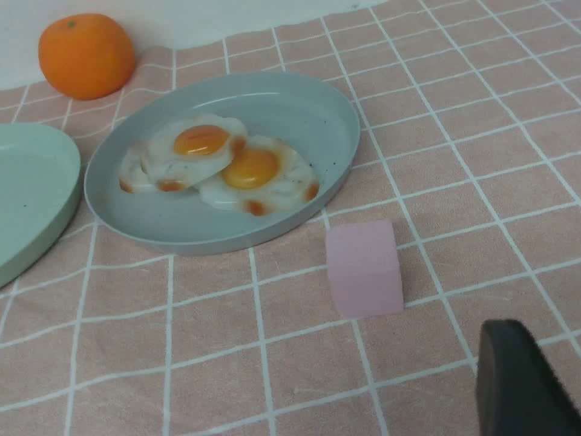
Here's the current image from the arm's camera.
Behind the pink cube located at 364,267, at a greater camera distance, sits point 153,68, by 25.1 centimeters.
Behind point 3,342, at a greater camera distance, sits point 526,82, by 8.0 centimeters.
Behind point 417,361, at a greater camera distance, sits point 39,40, by 23.0 centimeters.
The distance between the lens and point 573,369 is 23.8 centimeters.
